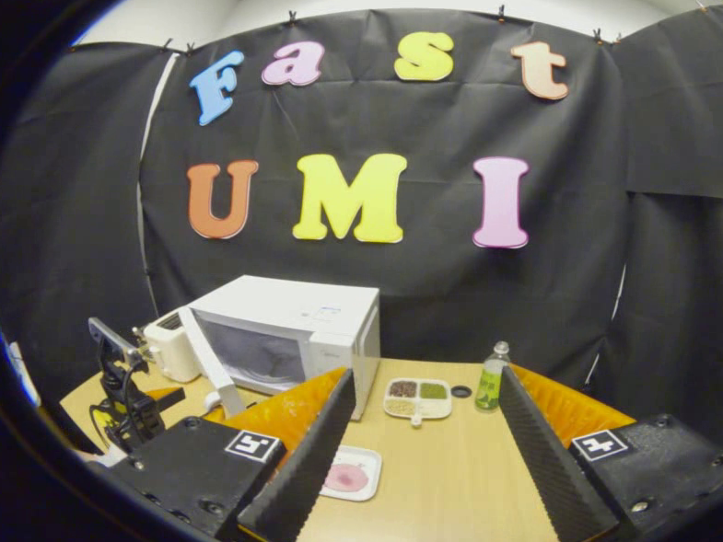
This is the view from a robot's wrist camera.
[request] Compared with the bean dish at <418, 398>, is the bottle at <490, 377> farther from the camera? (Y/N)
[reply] N
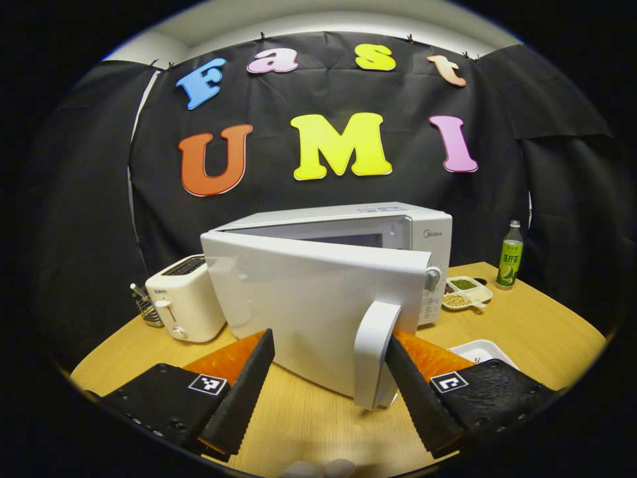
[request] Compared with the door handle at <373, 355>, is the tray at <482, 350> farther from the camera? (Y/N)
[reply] Y
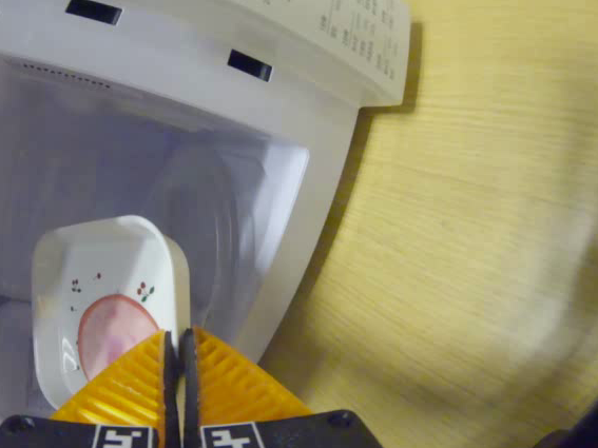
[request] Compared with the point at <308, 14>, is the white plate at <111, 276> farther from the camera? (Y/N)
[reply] Y
